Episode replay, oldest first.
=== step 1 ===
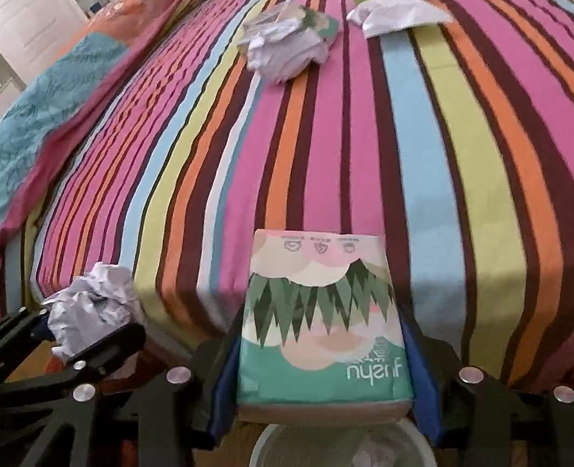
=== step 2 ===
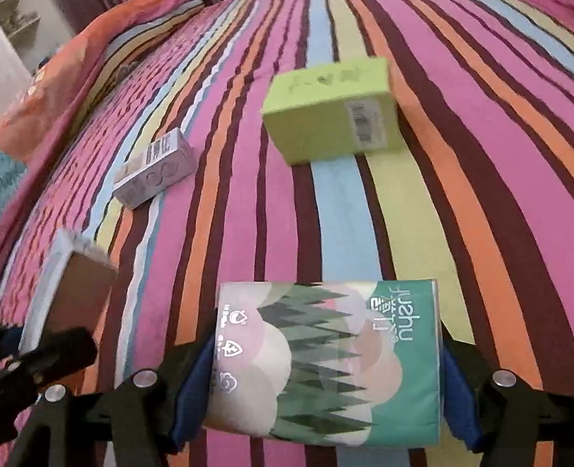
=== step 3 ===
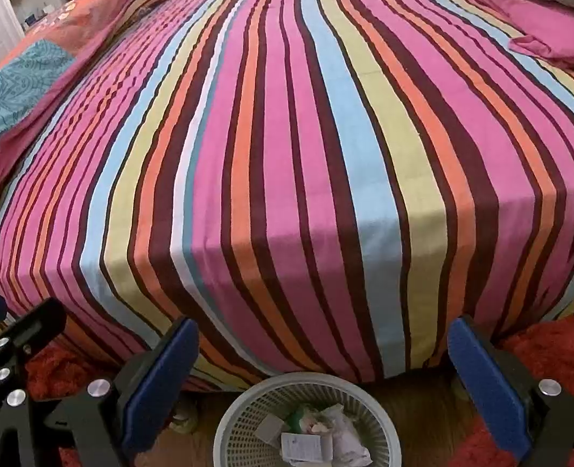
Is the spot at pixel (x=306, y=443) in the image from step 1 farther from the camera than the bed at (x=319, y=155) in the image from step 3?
Yes.

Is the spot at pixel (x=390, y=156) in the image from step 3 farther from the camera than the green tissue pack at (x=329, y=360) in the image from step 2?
Yes.

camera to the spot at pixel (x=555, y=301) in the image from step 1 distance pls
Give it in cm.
14.4 centimeters.

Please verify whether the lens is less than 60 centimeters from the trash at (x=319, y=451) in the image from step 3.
Yes.

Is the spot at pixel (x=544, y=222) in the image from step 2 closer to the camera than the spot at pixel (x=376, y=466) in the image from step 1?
Yes.

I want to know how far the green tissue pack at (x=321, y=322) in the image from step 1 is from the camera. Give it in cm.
9.9 centimeters.

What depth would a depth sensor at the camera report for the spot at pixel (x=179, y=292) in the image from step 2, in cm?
21.3 centimeters.

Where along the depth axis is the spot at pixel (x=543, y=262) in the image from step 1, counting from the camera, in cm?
14.2 centimeters.

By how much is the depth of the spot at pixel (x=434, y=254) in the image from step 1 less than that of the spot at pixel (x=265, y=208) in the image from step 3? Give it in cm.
8.5 centimeters.

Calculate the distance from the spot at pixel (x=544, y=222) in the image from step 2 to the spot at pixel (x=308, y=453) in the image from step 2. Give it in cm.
16.7 centimeters.

